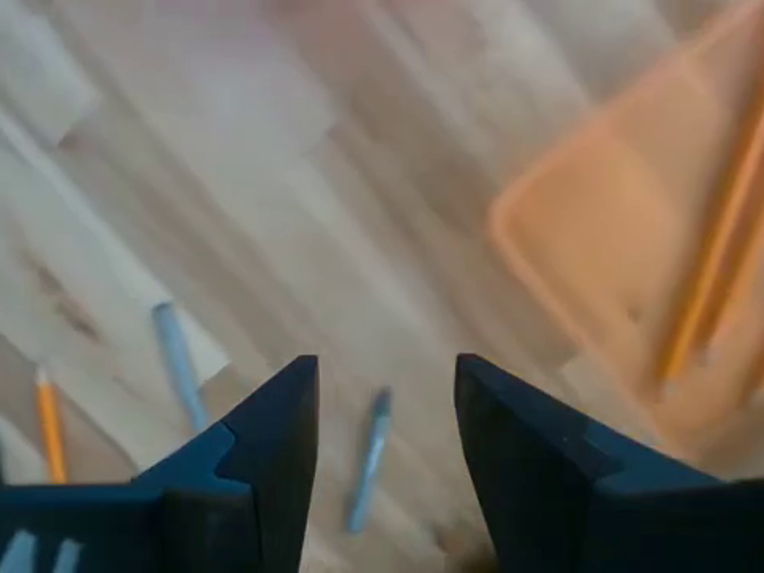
Input: For someone opposite the camera, to bring the grey-blue crayon at pixel x=382, y=406 closer to the long orange pencil at pixel x=45, y=389, should I say move it to your left or right?
Output: Right.
Input: If the long orange pencil at pixel x=45, y=389 and the grey-blue crayon at pixel x=382, y=406 traded places, would the grey-blue crayon at pixel x=382, y=406 end up to the right or left of the long orange pencil at pixel x=45, y=389?
Output: Left.
